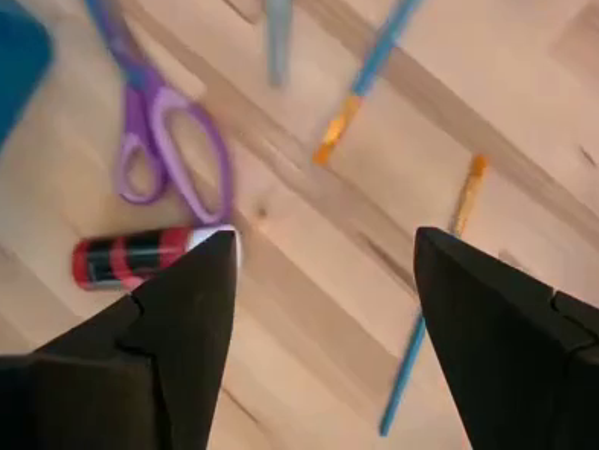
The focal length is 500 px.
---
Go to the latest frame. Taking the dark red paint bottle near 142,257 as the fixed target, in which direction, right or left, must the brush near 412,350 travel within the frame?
Left.
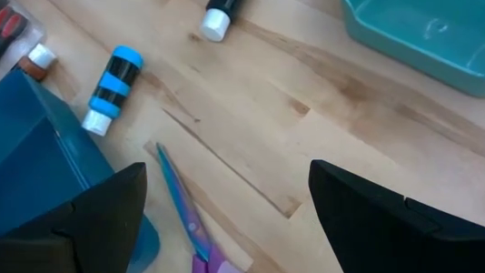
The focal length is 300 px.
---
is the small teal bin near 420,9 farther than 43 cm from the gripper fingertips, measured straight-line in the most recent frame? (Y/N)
N.
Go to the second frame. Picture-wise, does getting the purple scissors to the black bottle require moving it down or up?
Up.
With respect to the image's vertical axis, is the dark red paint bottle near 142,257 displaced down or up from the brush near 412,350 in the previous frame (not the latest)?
Up.
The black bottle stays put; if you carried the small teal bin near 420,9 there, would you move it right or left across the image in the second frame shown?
Left.
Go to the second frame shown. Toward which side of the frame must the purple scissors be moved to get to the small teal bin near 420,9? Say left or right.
Right.
